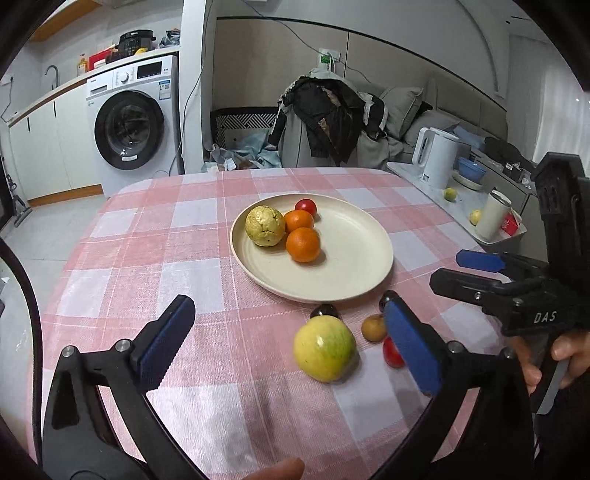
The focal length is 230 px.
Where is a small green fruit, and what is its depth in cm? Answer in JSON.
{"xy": [450, 194], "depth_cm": 63.1}
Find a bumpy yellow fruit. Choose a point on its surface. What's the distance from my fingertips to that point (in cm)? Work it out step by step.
Where the fingertips would meet: pixel (288, 290), depth ≈ 13.1 cm
Bumpy yellow fruit: pixel (264, 226), depth ≈ 25.0 cm
Forward = object depth − fingertip depth = 25.0 − 13.1 = 11.9 cm
Right of the fingertips ≈ -2.6 cm
Down from the fingertips ≈ -4.0 cm
Straight-line distance = √(forward² + right² + down²) = √(11.9² + (-2.6)² + (-4.0)²) = 12.8 cm
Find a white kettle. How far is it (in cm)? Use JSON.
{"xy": [439, 159], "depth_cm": 67.7}
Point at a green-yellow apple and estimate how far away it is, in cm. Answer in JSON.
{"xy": [325, 349], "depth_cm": 14.0}
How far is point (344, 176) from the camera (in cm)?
48.1
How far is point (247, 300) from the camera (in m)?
0.216
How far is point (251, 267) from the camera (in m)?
0.241
